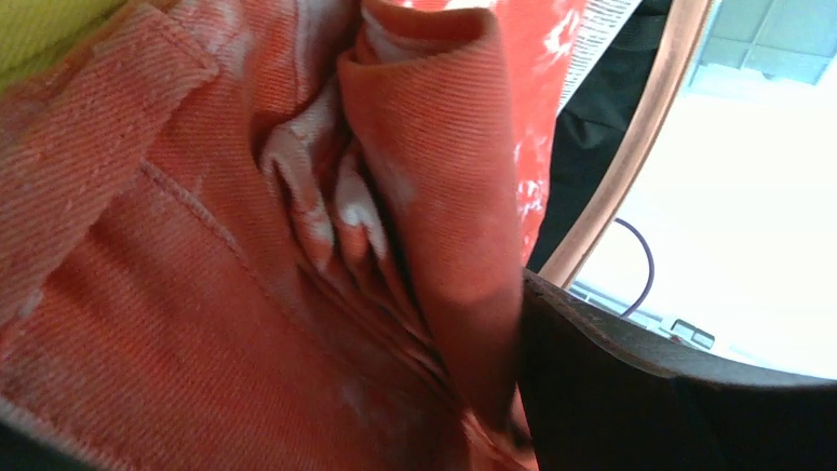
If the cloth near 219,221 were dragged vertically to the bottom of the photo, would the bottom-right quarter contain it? no
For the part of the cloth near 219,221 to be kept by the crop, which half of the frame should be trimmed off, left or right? right
